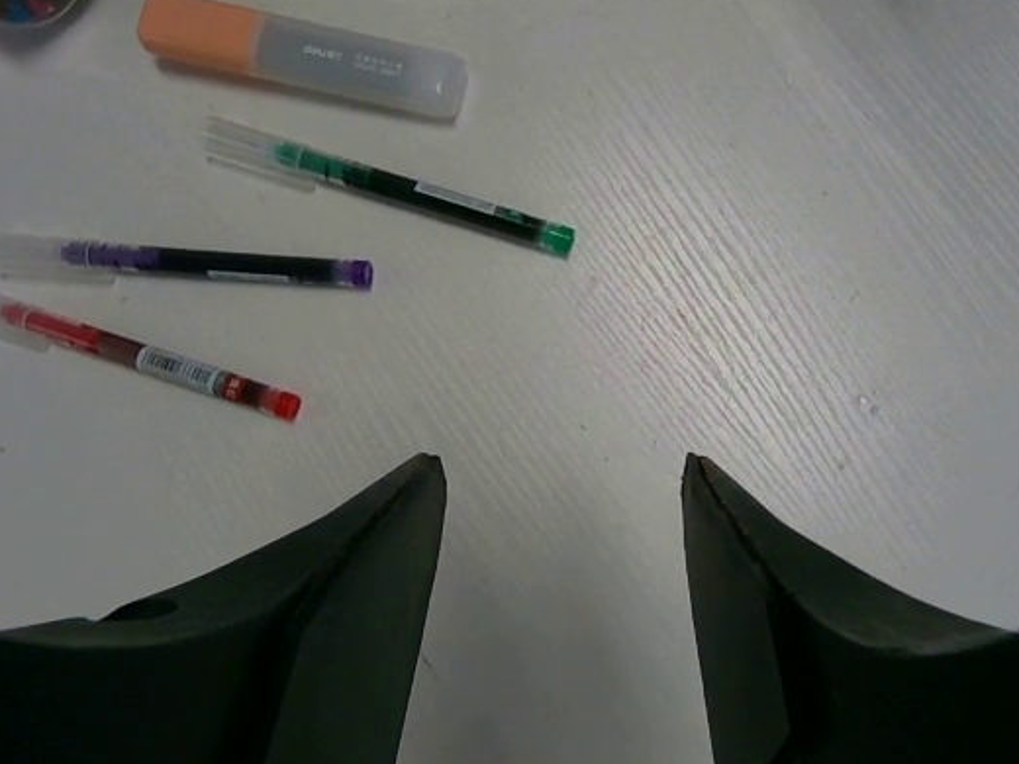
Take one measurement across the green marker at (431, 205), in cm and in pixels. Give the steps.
Real span ≈ 14.5 cm
Opposite edges: (207, 136), (571, 249)
Span in pixels = √((571 - 207)² + (249 - 136)²) = 381 px
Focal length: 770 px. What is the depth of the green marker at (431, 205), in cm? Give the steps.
Distance = focal length × real span / span in pixels = 770 × 14.5 / 381 = 29.3 cm
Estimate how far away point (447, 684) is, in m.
0.263
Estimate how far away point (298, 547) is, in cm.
9.8
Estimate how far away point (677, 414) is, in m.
0.269
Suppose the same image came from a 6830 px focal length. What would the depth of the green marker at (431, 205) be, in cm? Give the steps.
Distance = focal length × real span / span in pixels = 6830 × 14.5 / 381 = 259.9 cm
